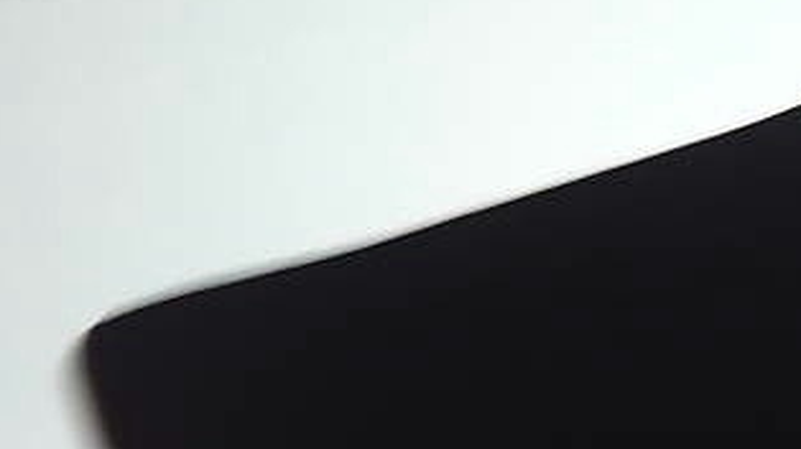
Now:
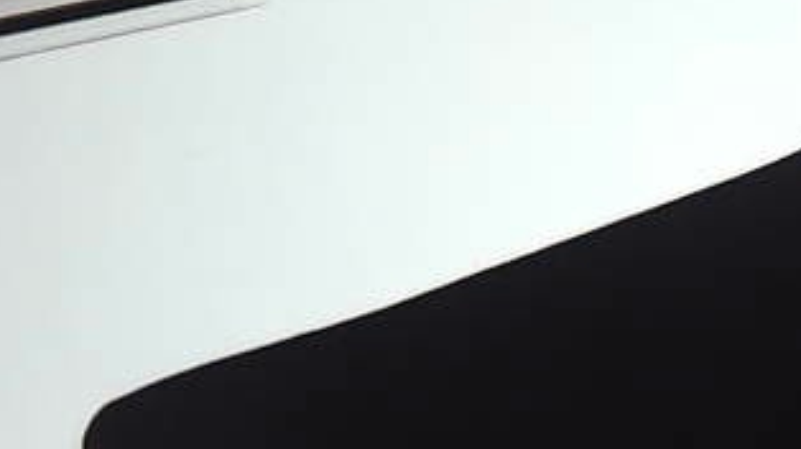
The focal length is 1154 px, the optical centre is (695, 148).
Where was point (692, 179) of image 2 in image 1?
[678, 130]
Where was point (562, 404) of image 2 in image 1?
[541, 329]
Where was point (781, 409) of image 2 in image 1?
[751, 345]
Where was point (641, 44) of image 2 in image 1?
[637, 1]
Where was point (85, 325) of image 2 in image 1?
[88, 232]
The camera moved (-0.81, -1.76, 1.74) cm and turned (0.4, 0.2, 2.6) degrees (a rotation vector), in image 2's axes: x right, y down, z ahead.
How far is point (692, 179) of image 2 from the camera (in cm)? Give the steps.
In image 1: (678, 130)
Lens distortion: small
With the camera's turn undone = (678, 130) rotated by (-0.4, -0.2, -2.6) degrees = (673, 139)
Shift in y = 139 - 179 = -40 px
Pixels from centre = 139 - 148 = -9 px
Depth = (focal length * move down - pixels from centre * move ahead) / shift = (1154 * (-1.76) - (-9) * 1.74) / (-40) = (-2031.04 - (-15.66)) / (-40) = -2015.38 / (-40) = 50.4 cm
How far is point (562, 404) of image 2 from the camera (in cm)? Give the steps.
In image 1: (541, 329)
Lens distortion: small
With the camera's turn undone = (541, 329) rotated by (-0.4, -0.2, -2.6) degrees = (545, 344)
Shift in y = 344 - 404 = -60 px
Pixels from centre = 344 - 148 = 196 px
Depth = (focal length * move down - pixels from centre * move ahead) / shift = (1154 * (-1.76) - 196 * 1.74) / (-60) = (-2031.04 - 341.04) / (-60) = -2372.08 / (-60) = 39.5 cm
